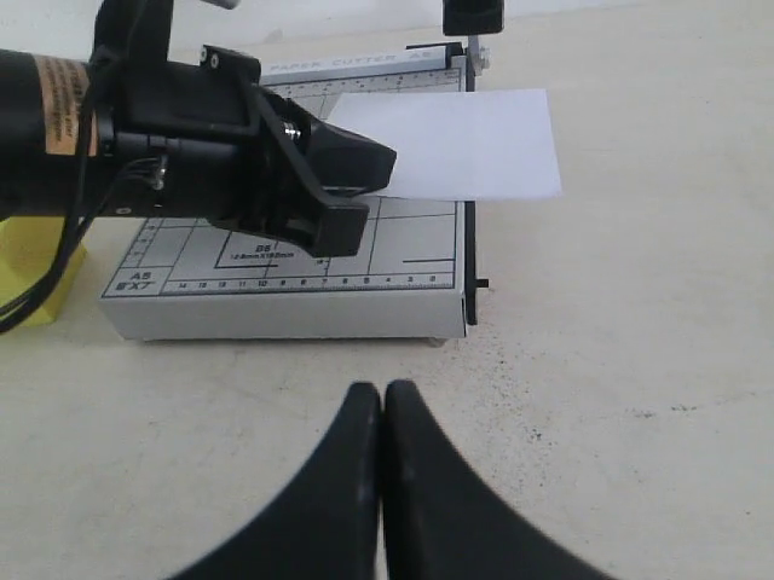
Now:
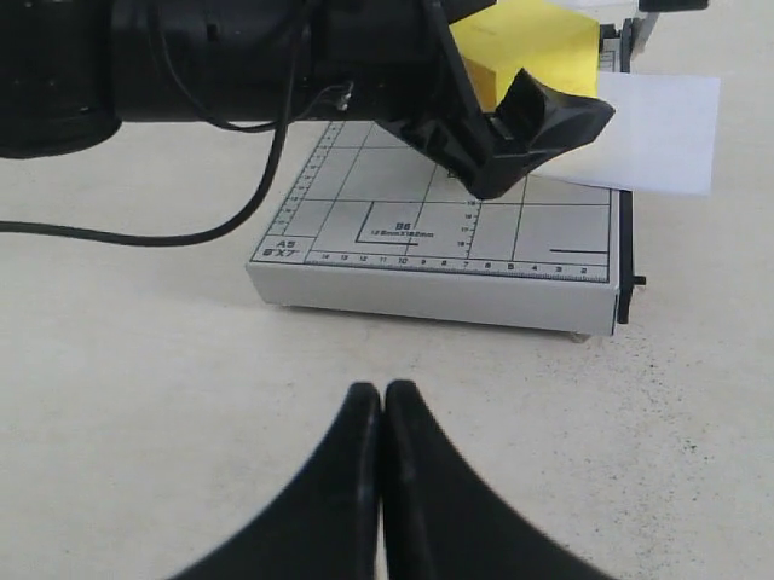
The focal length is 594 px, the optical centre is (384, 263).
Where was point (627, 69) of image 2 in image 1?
[471, 86]
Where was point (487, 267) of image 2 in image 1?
[345, 283]
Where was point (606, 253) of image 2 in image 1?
[453, 260]
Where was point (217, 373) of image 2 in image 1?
[73, 419]
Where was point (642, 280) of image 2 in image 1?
[485, 283]
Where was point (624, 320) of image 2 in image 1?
[474, 322]
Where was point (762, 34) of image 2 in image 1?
[593, 47]
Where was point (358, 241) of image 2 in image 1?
[218, 266]
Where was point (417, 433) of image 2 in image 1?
on the gripper
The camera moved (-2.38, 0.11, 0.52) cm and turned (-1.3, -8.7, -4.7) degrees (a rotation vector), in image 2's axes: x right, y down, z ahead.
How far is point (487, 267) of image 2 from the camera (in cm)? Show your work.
In image 1: (345, 283)
Lens distortion: small
With the camera's turn undone = (345, 283) rotated by (1.3, 8.7, 4.7) degrees = (434, 270)
Parallax in x = 434 − 487 = -53 px
Pixels from centre = 434 − 384 = 50 px
Depth = (focal length × move right − pixels from centre × move ahead) ÷ parallax = (594 × (-2.38) − 50 × 0.52) ÷ (-53) = (-1413.72 − 26) ÷ (-53) = -1439.72 ÷ (-53) = 27.2 cm
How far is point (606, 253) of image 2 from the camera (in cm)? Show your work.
In image 1: (453, 260)
Lens distortion: small
With the camera's turn undone = (453, 260) rotated by (1.3, 8.7, 4.7) degrees = (547, 256)
Parallax in x = 547 − 606 = -59 px
Pixels from centre = 547 − 384 = 163 px
Depth = (focal length × move right − pixels from centre × move ahead) ÷ parallax = (594 × (-2.38) − 163 × 0.52) ÷ (-59) = (-1413.72 − 84.76) ÷ (-59) = -1498.48 ÷ (-59) = 25.4 cm
